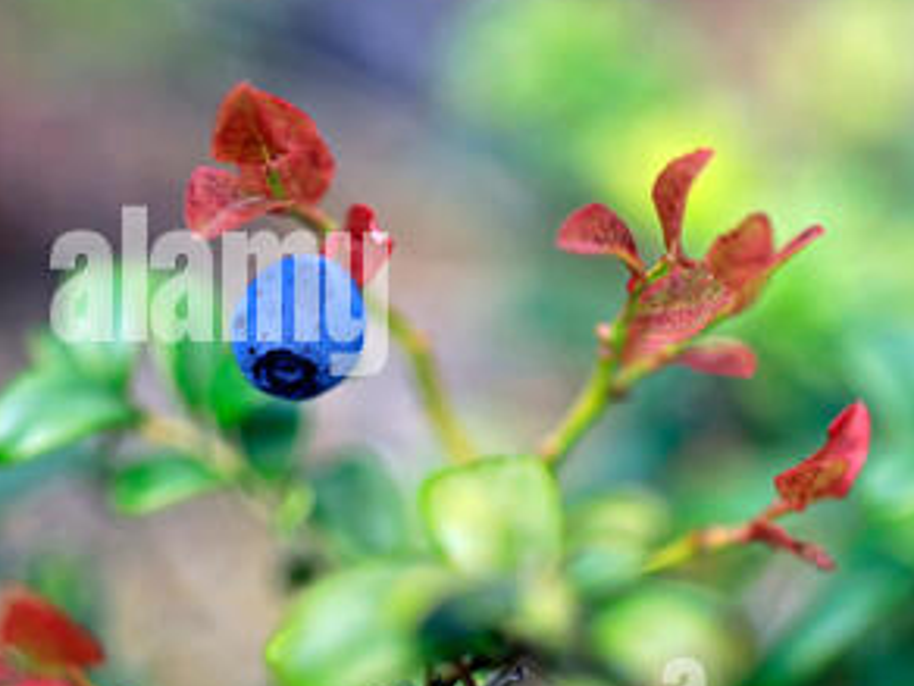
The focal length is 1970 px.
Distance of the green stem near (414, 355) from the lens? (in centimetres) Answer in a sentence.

It's about 13.7 centimetres away.

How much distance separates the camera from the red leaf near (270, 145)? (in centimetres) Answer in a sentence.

That's 12.0 centimetres.

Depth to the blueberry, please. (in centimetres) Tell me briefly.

Roughly 12.2 centimetres from the viewpoint.

